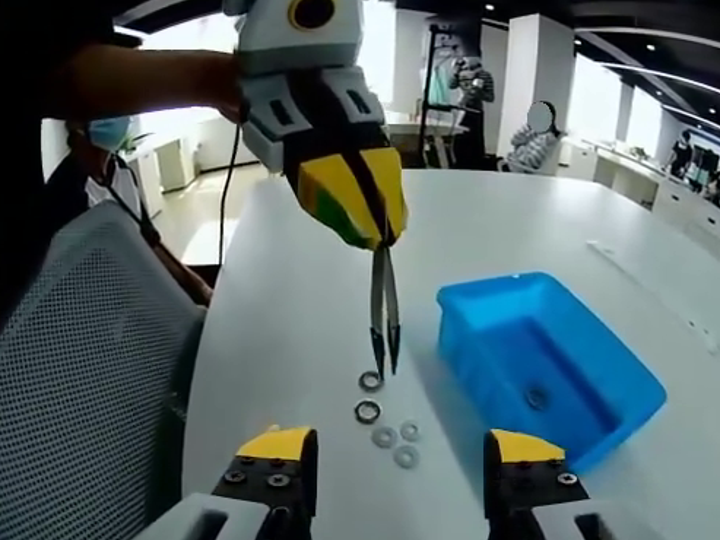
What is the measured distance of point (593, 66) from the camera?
3.014 metres

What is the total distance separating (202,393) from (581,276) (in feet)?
1.506

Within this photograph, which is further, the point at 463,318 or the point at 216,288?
the point at 216,288

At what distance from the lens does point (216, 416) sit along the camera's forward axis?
0.194 m

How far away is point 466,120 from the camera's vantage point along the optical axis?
2.098 m

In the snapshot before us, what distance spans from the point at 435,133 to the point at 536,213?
1854mm

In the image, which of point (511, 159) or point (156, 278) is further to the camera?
point (511, 159)

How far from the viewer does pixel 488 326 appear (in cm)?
26.0

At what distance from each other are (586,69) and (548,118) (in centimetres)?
320.9

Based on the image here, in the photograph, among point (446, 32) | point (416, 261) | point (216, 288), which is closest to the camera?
point (216, 288)

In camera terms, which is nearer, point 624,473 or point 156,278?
point 624,473

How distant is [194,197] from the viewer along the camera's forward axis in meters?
3.151

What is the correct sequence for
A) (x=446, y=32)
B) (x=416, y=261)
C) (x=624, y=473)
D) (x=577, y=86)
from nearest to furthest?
(x=624, y=473)
(x=416, y=261)
(x=446, y=32)
(x=577, y=86)

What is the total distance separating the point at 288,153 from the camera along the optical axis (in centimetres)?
13.8

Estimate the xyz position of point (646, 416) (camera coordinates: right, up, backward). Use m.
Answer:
(0.175, -0.089, -0.112)

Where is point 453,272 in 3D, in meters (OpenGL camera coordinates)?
(0.109, -0.002, -0.351)

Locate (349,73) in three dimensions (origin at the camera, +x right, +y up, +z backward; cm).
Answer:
(-1.1, 12.6, -17.0)

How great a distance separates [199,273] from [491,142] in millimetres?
4335

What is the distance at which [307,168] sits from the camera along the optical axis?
0.130m

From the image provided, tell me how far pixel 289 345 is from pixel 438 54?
204.1cm

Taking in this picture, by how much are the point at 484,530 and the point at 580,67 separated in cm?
543.7

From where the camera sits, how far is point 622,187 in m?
2.296

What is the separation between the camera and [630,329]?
0.247 meters
